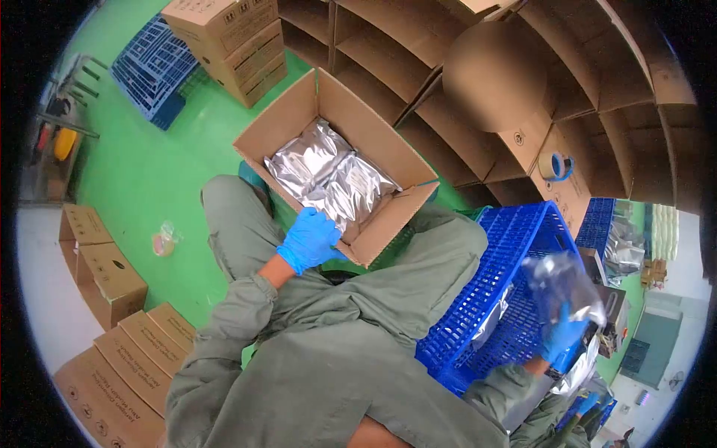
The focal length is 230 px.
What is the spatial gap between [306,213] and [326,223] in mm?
43

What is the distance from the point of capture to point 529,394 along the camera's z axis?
11.35 inches

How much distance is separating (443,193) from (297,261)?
0.799 metres

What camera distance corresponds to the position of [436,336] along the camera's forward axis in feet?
1.801

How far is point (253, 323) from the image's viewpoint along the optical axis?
33.3cm

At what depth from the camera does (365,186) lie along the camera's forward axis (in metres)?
0.683

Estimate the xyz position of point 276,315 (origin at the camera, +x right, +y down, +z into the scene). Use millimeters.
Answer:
(-187, 180, 419)

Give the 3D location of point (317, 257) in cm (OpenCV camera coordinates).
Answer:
(-9.3, 5.6, 42.0)

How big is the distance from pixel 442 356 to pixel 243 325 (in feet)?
1.471

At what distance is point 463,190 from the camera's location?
1.029 m

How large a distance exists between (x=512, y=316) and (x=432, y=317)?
499 millimetres

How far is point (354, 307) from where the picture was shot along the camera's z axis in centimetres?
46.8

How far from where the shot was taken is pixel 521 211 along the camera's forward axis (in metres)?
0.582

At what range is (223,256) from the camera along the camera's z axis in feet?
1.250

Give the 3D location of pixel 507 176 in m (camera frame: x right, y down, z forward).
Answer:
(0.453, -0.167, 0.630)

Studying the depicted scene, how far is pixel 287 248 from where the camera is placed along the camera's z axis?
407 millimetres
